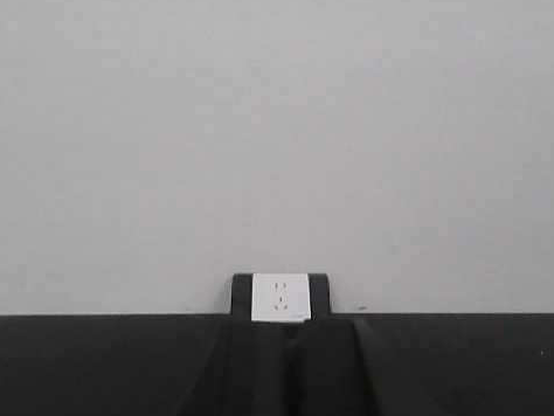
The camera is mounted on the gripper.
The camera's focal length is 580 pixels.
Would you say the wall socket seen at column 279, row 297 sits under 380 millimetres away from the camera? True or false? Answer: False.
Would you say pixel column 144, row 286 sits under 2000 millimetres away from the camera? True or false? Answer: True.
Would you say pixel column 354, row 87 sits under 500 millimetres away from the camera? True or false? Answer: False.
